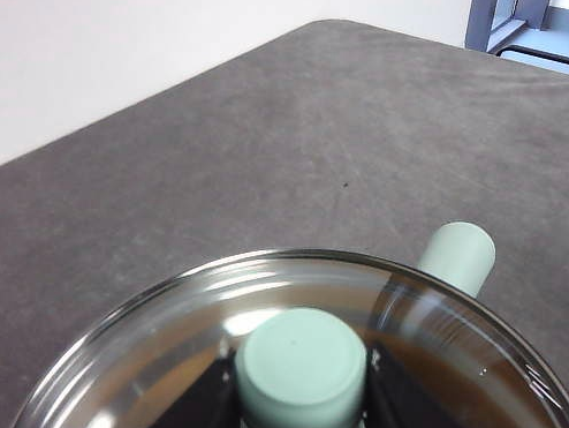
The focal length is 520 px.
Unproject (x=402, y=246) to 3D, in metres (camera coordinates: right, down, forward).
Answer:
(0.096, 0.026, 0.422)

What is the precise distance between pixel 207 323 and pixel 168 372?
20 mm

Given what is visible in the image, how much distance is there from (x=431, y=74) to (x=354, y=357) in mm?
621

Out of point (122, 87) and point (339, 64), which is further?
point (339, 64)

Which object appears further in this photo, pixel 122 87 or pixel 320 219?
pixel 122 87

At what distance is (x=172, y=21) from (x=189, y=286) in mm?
518

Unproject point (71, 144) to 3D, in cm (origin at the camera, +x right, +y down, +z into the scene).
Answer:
(-21.9, -7.1, 55.5)

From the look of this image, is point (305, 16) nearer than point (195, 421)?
No

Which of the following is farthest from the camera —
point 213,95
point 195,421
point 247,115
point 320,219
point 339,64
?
point 339,64

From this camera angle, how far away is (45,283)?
1.308ft

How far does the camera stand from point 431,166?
510mm

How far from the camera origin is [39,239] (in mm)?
439

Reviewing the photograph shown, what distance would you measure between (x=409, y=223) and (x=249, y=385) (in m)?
0.358

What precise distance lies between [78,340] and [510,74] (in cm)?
65.0

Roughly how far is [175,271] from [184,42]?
1.160 feet

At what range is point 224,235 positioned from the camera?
1.433ft

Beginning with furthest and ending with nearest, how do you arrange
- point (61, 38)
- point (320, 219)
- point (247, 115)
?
1. point (247, 115)
2. point (61, 38)
3. point (320, 219)

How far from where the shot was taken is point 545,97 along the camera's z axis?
615 millimetres

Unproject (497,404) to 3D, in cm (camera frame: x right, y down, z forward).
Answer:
(6.4, 5.7, 15.3)

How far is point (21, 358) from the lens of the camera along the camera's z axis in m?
0.346

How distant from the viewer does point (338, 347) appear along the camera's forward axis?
11.2cm

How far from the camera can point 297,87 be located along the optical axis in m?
0.650

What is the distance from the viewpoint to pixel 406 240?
0.428m
